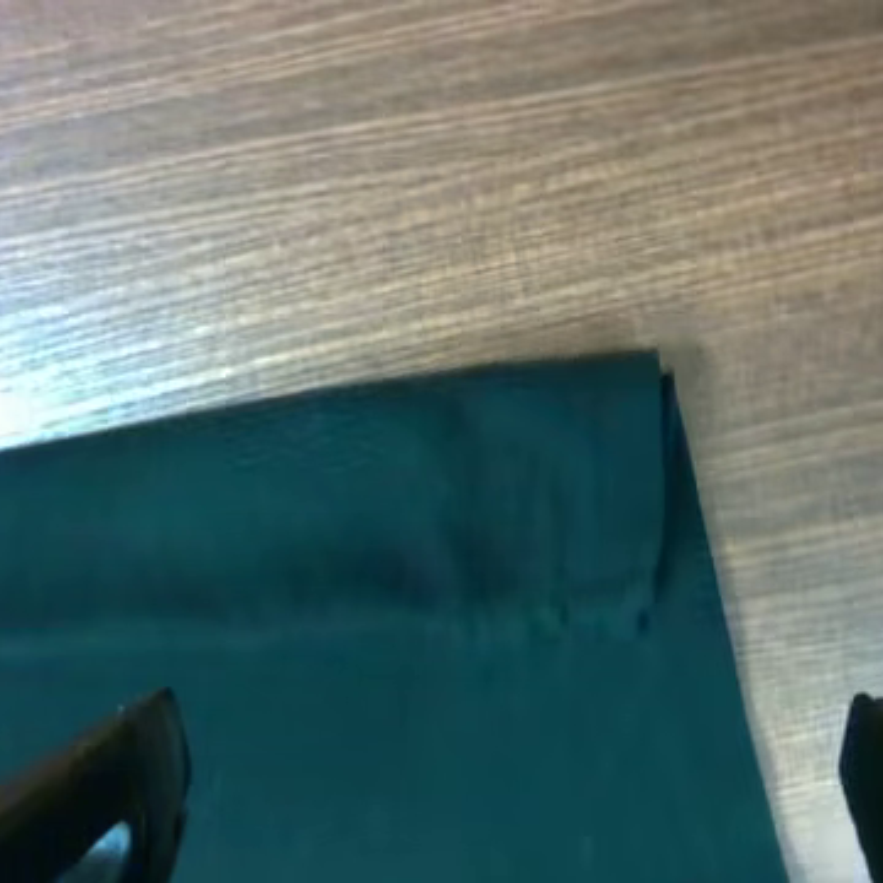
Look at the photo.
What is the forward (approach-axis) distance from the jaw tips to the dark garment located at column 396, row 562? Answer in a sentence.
In the gripper's forward direction, the gap from the tips to the dark garment located at column 396, row 562 measures 3.9 inches.
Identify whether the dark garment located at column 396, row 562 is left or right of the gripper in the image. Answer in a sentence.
In this image, the dark garment located at column 396, row 562 sits on the gripper's left.
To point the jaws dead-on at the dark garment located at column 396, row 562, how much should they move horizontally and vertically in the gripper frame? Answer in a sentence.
It's 1.4 inches to the left and 1.6 inches down in the gripper's frame.
